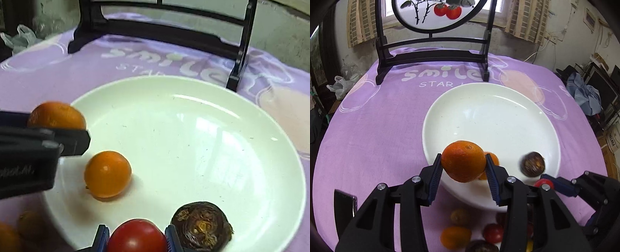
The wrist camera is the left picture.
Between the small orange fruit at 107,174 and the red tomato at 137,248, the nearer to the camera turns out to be the red tomato.
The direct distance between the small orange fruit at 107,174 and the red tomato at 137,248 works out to 91mm.
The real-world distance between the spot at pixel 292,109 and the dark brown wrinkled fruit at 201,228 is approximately 279mm.
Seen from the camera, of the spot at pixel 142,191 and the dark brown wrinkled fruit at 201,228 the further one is the spot at pixel 142,191.
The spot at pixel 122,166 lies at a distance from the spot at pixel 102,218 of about 47mm.
